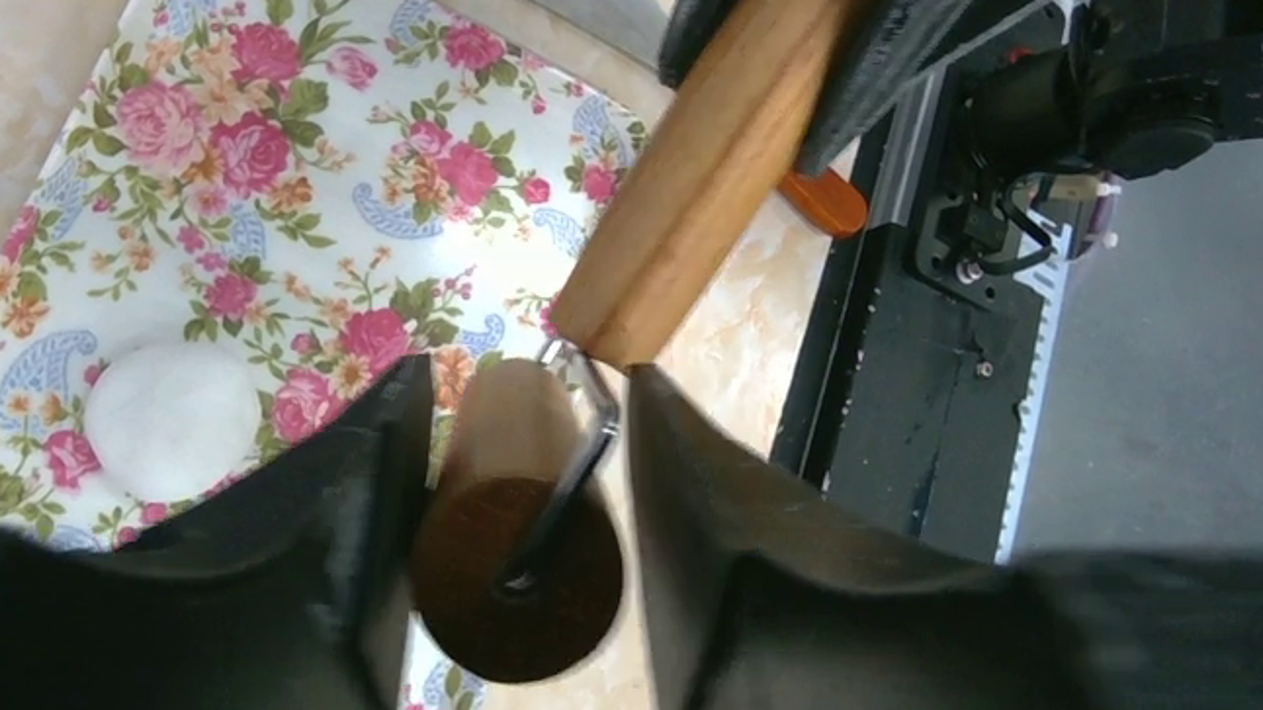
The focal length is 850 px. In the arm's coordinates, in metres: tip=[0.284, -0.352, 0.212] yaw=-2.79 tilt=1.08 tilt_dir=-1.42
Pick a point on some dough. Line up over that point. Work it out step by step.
Dough: at (173, 417)
Going straight down, the gripper lands at: (524, 385)
Offset right in the picture ~ -0.064 m
Offset up in the picture ~ -0.005 m
Picture right, in the arm's axes = (cos(yaw), sin(yaw)) = (cos(-2.79), sin(-2.79)) = (-0.939, -0.344)
Picture up, in the arm's axes = (-sin(yaw), cos(yaw)) = (0.344, -0.939)
Move = offset right * picture right + offset up * picture up = -0.064 * (-0.939, -0.344) + (-0.005) * (0.344, -0.939) = (0.058, 0.027) m
New position = tip + move = (0.284, -0.352) + (0.058, 0.027) = (0.342, -0.325) m
Length of the move = sqrt(0.058**2 + 0.027**2) = 0.064 m
Already lined up (within 0.02 m)? 0.064 >= 0.02, so no
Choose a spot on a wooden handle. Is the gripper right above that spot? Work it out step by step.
Wooden handle: at (714, 163)
Going straight down, the gripper lands at: (524, 385)
Offset right in the picture ~ 0.031 m
Offset up in the picture ~ 0.040 m
Picture right, in the arm's axes = (cos(yaw), sin(yaw)) = (cos(-2.79), sin(-2.79)) = (-0.939, -0.344)
Picture up, in the arm's axes = (-sin(yaw), cos(yaw)) = (0.344, -0.939)
Move = offset right * picture right + offset up * picture up = 0.031 * (-0.939, -0.344) + 0.040 * (0.344, -0.939) = (-0.015, -0.048) m
New position = tip + move = (0.284, -0.352) + (-0.015, -0.048) = (0.269, -0.400) m
Length of the move = sqrt((-0.015)**2 + (-0.048)**2) = 0.050 m
Lined up (within 0.02 m)? 0.050 >= 0.02, so no
